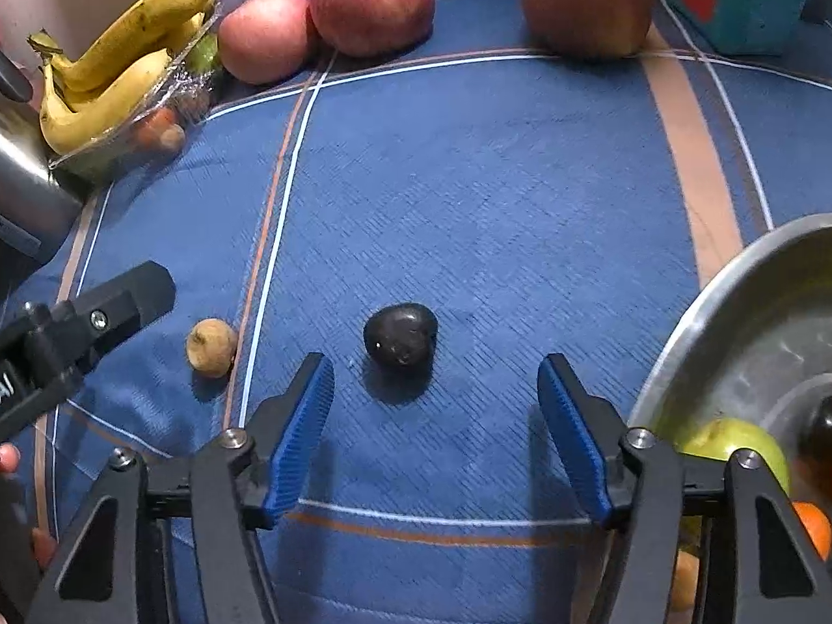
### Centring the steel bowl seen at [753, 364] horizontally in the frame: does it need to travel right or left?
left

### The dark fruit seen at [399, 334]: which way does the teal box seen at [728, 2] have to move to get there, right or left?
left

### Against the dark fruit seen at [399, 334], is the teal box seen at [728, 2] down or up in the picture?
up

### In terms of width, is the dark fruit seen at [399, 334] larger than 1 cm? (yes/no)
yes

